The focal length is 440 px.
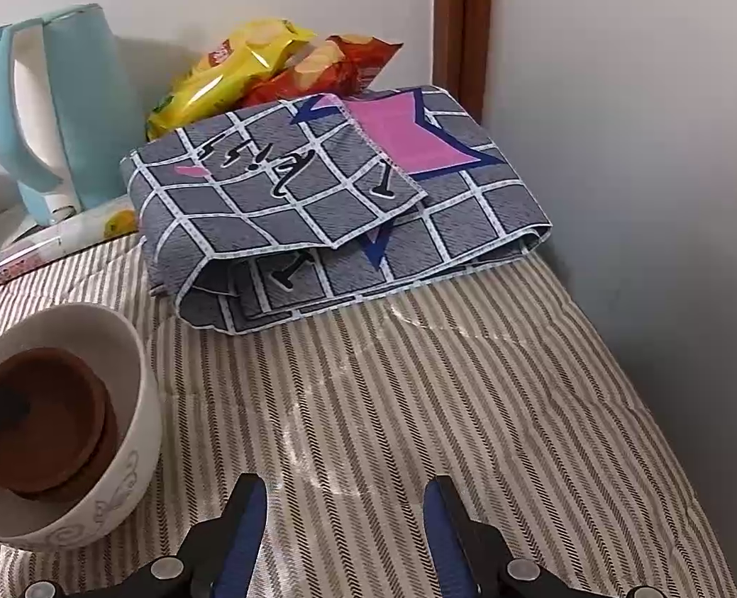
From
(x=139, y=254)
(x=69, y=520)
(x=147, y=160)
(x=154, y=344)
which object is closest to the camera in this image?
(x=69, y=520)

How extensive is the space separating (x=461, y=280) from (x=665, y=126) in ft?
0.704

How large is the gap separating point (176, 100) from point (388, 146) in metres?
0.217

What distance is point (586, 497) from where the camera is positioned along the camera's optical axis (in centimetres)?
17.6

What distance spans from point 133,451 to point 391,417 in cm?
12.1

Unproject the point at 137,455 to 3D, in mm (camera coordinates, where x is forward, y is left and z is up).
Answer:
(139, 87, -56)

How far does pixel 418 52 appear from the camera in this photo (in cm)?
50.4

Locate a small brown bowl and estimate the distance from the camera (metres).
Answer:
(42, 431), 0.150 metres

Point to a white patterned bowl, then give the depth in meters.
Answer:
(124, 460), 0.131 meters

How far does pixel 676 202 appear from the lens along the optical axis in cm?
27.5

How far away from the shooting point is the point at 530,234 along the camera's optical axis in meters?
0.275

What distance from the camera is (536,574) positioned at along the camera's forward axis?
0.068 m

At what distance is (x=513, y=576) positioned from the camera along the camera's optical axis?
0.222ft

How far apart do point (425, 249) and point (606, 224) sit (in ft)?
0.688

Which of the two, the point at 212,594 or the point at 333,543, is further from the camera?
the point at 333,543

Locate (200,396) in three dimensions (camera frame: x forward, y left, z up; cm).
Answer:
(21.5, 8.9, -5.0)

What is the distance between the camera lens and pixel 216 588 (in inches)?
2.47

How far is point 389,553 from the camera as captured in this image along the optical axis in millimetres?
160

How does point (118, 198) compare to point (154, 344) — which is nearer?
point (154, 344)
